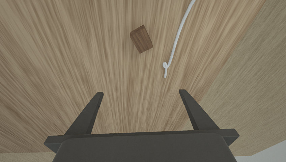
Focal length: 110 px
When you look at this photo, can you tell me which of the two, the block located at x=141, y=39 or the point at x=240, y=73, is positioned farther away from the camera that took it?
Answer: point at x=240, y=73
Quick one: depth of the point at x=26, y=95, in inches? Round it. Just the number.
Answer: 14
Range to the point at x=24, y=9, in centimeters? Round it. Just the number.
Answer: 21
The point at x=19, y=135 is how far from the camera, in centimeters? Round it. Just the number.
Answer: 52
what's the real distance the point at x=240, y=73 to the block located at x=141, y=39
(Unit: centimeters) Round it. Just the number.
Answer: 191
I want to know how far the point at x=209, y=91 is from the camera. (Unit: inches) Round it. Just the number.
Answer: 69
